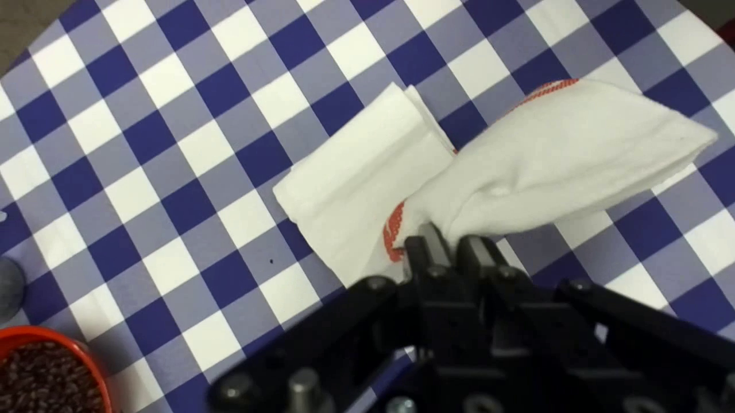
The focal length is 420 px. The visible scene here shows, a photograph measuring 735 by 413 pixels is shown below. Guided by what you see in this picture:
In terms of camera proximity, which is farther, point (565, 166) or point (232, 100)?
point (232, 100)

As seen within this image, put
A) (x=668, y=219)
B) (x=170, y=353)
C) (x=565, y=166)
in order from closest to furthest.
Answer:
(x=565, y=166) < (x=668, y=219) < (x=170, y=353)

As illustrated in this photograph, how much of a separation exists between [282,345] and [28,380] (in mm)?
449

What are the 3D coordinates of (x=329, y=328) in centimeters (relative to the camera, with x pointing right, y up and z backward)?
(-0.9, -2.9, -10.0)

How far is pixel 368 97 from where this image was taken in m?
0.413

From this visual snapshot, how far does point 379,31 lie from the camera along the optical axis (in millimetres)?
416

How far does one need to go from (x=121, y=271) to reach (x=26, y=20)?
1.328 metres

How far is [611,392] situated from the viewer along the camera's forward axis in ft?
0.248

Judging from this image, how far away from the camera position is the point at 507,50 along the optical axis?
403mm

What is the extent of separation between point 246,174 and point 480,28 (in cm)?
26.9

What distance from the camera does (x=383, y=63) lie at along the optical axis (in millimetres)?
414

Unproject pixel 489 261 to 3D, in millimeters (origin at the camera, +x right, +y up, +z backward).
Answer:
(41, -18, -140)

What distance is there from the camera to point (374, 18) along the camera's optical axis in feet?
1.369

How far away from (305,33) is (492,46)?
185mm

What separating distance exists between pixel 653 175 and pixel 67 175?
0.503 metres

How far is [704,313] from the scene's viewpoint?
0.371 meters

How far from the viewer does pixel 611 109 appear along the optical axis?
162mm

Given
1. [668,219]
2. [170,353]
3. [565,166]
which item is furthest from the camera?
[170,353]

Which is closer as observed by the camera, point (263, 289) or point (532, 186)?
point (532, 186)

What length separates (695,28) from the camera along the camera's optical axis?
1.267 feet

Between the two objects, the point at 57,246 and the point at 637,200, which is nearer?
the point at 637,200

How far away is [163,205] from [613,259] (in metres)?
0.433

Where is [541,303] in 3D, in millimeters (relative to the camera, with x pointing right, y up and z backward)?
(45, -25, -108)
